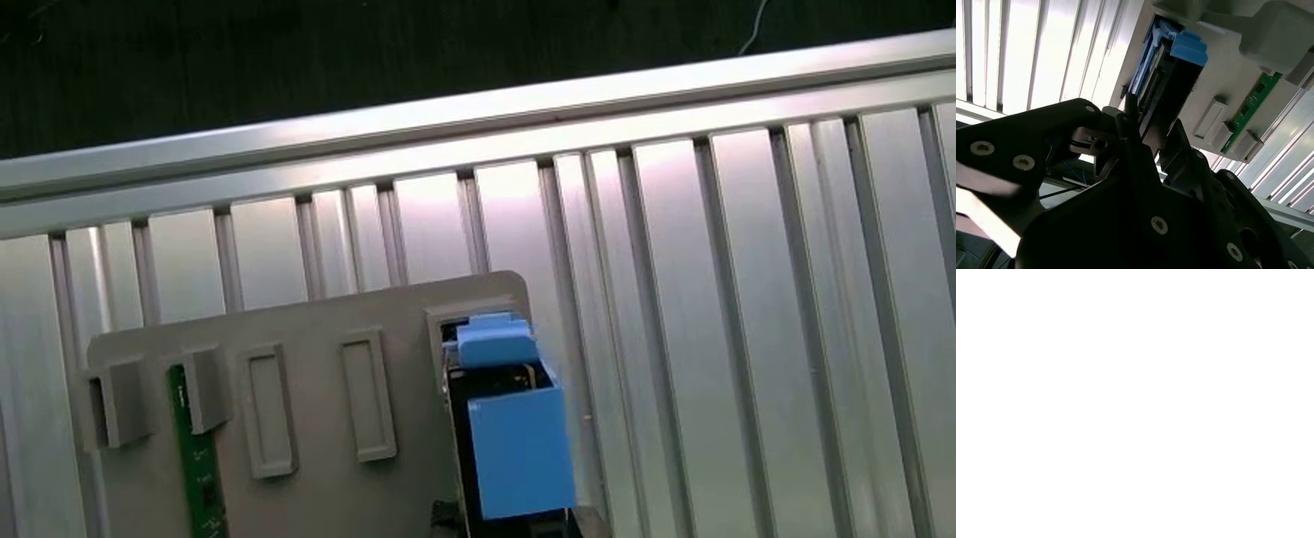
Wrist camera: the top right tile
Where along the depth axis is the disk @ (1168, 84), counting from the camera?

The depth is 12cm.

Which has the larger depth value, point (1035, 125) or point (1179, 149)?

Point (1179, 149) is the farther one.

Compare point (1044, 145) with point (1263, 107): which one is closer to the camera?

Point (1044, 145), I think.

